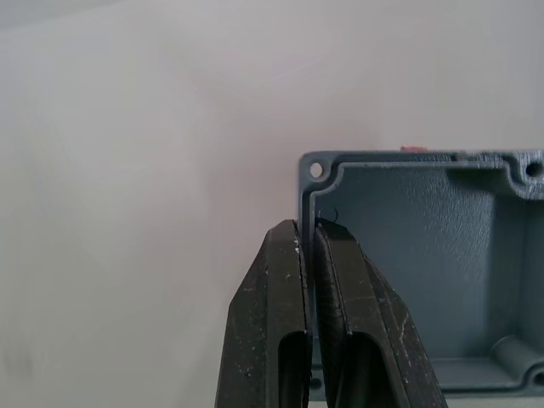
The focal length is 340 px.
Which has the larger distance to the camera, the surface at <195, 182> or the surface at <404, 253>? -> The surface at <195, 182>.
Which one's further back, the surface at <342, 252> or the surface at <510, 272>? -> The surface at <510, 272>.
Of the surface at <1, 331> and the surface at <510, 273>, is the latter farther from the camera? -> No.
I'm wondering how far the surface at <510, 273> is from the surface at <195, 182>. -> 11.3 centimetres.
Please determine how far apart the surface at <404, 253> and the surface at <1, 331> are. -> 14.7 centimetres.
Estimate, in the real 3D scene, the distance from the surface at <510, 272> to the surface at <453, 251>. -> 1.9 centimetres.
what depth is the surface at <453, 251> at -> 10.0 centimetres.
